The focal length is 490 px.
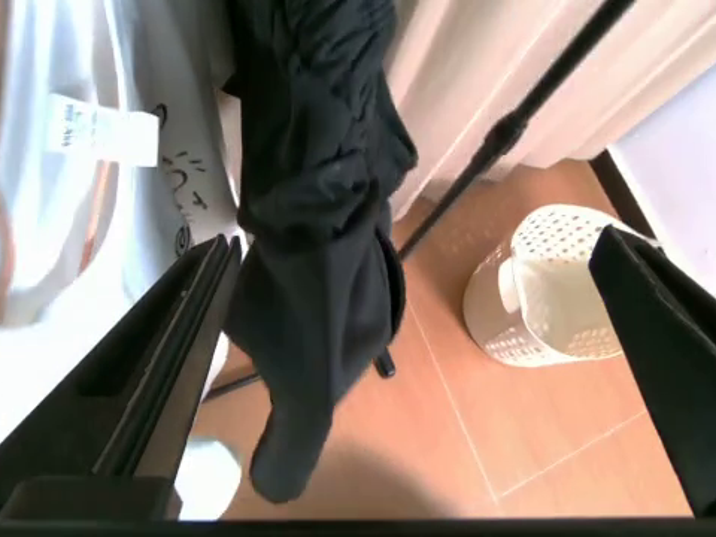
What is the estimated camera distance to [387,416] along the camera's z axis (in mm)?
1217

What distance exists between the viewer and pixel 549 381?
1.336 metres

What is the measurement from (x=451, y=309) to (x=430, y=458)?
39.8 centimetres

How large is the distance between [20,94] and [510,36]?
27.62 inches

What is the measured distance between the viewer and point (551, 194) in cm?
157.0

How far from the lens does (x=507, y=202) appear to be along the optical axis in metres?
1.524

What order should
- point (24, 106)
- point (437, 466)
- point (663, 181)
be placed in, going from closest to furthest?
point (24, 106), point (437, 466), point (663, 181)

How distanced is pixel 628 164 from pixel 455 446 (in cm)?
104.0

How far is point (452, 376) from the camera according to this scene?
1285 millimetres

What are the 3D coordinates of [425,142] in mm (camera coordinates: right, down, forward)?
(146, -266, 1018)

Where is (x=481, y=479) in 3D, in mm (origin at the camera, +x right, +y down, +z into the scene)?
(313, 532, 1207)

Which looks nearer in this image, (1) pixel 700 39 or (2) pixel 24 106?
(2) pixel 24 106

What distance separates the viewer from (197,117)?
1.362 ft

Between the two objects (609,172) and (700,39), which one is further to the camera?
(609,172)

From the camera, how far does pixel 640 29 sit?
89.6 centimetres

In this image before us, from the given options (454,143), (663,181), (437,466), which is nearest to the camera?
(454,143)

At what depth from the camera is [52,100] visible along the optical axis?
0.231 metres

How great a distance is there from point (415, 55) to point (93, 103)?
66.2 cm

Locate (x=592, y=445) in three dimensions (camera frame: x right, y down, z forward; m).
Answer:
(0.646, 0.485, 1.296)

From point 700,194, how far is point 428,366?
906 millimetres

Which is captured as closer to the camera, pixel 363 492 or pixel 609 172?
pixel 363 492

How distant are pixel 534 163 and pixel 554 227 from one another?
39.6cm

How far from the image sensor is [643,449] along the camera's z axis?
132.1 cm
